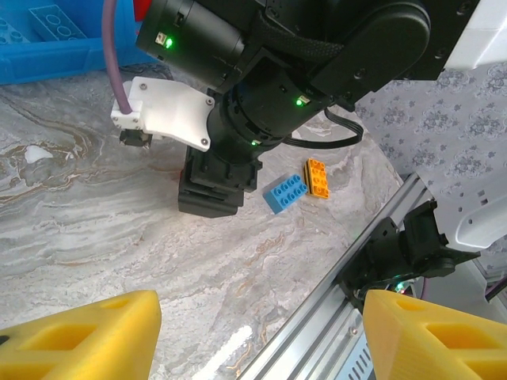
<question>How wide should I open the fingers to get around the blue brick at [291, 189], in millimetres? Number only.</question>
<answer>30</answer>
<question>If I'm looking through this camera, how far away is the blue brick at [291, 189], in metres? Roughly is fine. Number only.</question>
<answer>0.44</answer>
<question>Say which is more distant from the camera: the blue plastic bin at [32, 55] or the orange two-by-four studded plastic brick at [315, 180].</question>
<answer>orange two-by-four studded plastic brick</answer>
